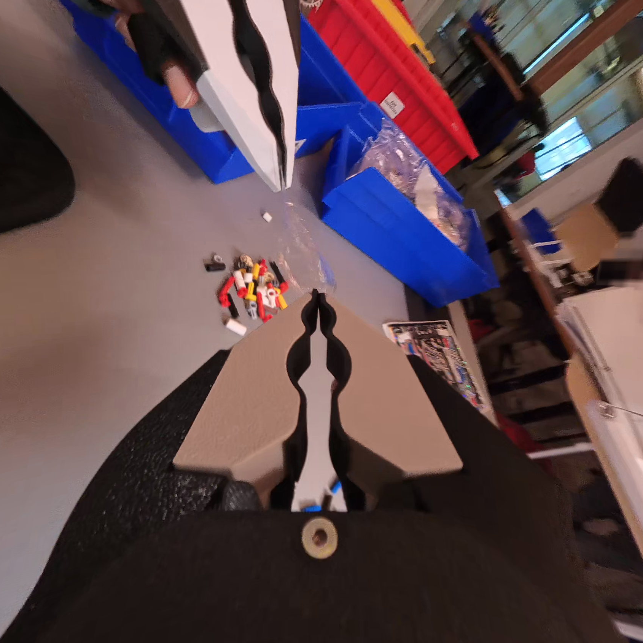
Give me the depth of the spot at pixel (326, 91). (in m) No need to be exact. 0.47 m
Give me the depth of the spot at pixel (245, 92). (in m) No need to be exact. 0.16 m
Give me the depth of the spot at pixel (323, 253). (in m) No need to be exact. 0.39 m
